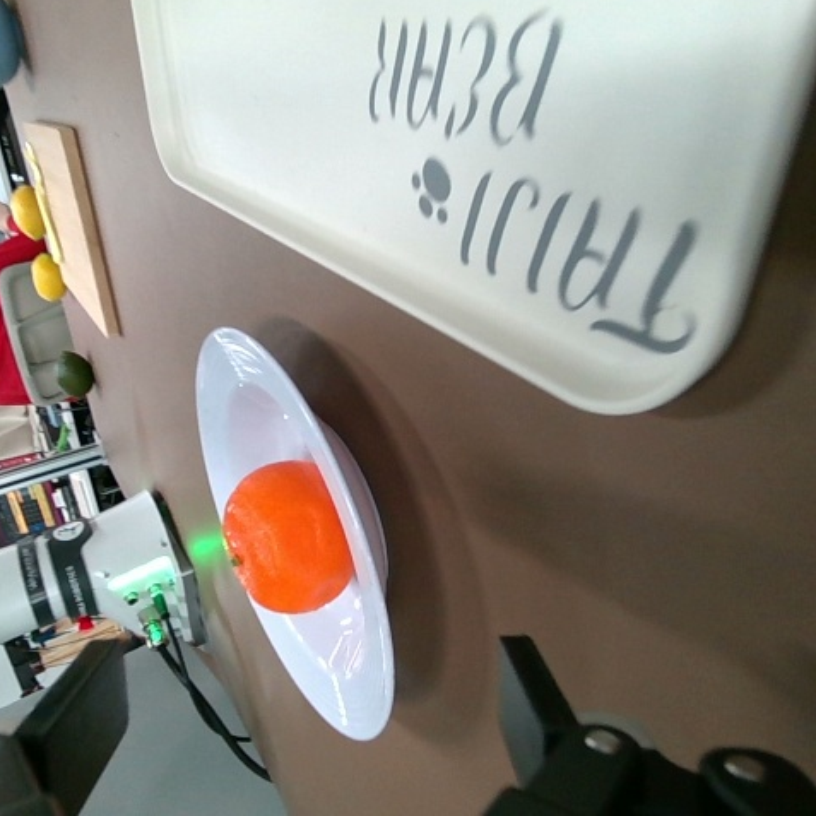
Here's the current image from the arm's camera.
Estimate how much forward motion is left before the fingertips come level with the plate located at [336, 649]. Report lengths in cm. Round it. Return JSON.
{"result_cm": 18}

After a 20cm push forward along its pointing axis, is the end effector still shy of the orange located at [281, 524]? Return JSON.
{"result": false}

Tell me whether the orange located at [281, 524] sits left of the fingers. Return JSON.
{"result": true}

